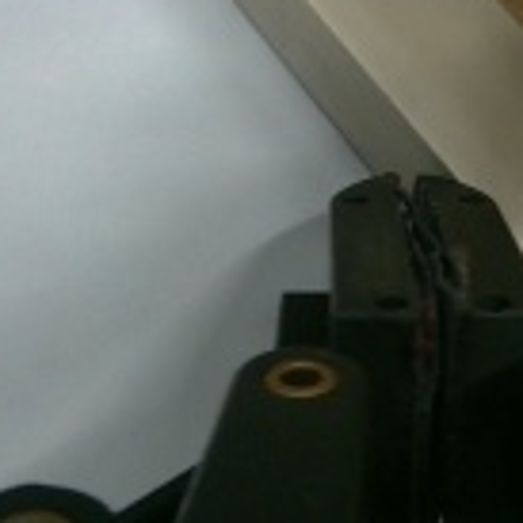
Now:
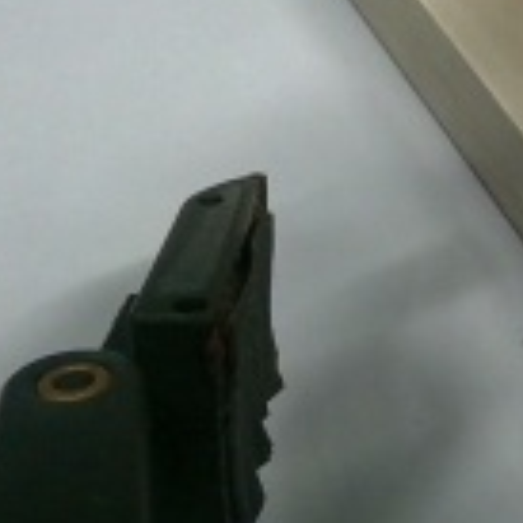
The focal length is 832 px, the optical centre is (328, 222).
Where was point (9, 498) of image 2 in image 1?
on the gripper
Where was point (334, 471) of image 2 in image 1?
out of view
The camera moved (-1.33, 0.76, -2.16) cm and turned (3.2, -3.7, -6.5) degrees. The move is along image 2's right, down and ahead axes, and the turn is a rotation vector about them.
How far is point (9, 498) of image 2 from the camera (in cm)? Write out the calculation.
Same point in image 1: it moves with the camera, so can't triangulate
Depth ≈ 5.8 cm
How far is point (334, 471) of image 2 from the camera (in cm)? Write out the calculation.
Same point in image 1: out of view, so can't triangulate
Depth ≈ 11.7 cm
